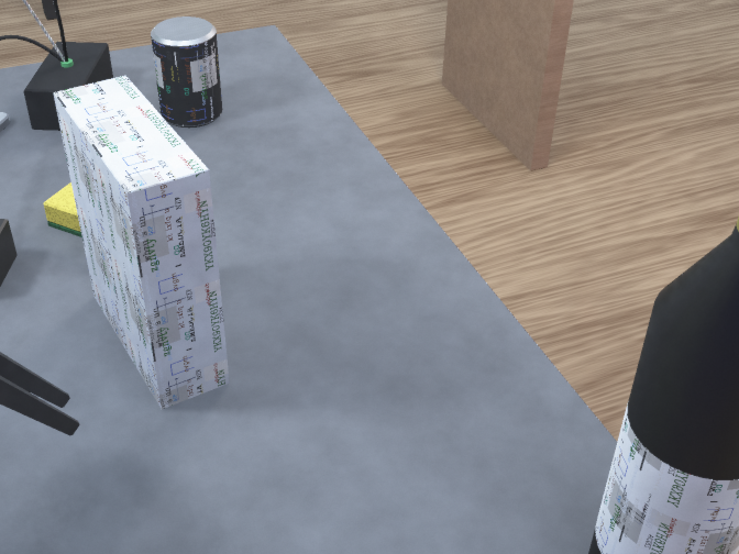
farther object (the can at (187, 71) | the box at (146, 236)) = The can.
farther of the bottle at (714, 390) and the point at (98, 290) = The point at (98, 290).
depth reading for the point at (161, 274) = 0.717 m.
sensor-to-point at (714, 401) distance = 0.518 m.
